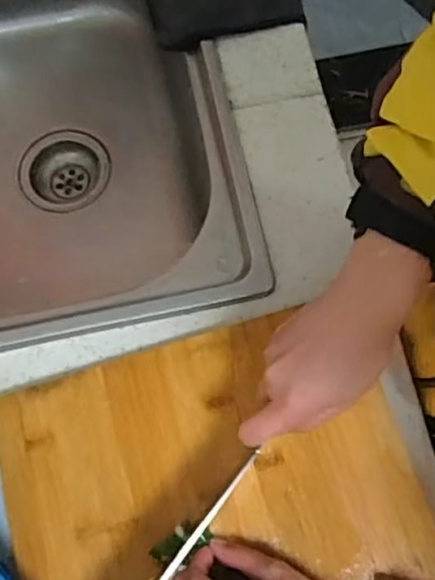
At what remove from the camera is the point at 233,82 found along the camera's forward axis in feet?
1.87

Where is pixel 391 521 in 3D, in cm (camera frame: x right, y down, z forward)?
(12.0, 15.8, 43.8)

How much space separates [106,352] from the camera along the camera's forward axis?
1.646 ft

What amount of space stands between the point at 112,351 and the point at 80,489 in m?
0.11

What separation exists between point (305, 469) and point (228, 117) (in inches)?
12.04

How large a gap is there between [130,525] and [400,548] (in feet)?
0.60

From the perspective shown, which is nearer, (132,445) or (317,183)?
(132,445)

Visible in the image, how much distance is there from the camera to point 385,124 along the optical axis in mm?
356

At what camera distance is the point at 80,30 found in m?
0.79

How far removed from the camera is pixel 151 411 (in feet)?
1.52

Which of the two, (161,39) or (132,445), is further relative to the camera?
(161,39)

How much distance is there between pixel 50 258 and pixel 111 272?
0.07 meters

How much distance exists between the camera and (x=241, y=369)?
477 mm

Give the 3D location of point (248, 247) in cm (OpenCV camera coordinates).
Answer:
(2.6, -3.6, 52.1)

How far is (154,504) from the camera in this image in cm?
44.4

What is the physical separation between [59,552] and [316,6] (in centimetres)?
146.1

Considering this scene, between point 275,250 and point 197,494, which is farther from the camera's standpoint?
point 275,250

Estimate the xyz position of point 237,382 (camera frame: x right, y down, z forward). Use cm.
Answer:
(1.5, 6.8, 47.3)

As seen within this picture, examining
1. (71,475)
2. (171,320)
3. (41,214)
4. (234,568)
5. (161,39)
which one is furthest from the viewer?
(41,214)

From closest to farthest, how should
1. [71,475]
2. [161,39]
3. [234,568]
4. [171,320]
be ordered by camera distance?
[234,568] < [71,475] < [171,320] < [161,39]

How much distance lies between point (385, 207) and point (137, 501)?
0.857ft

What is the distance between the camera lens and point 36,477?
453mm

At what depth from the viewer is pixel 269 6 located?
2.021ft
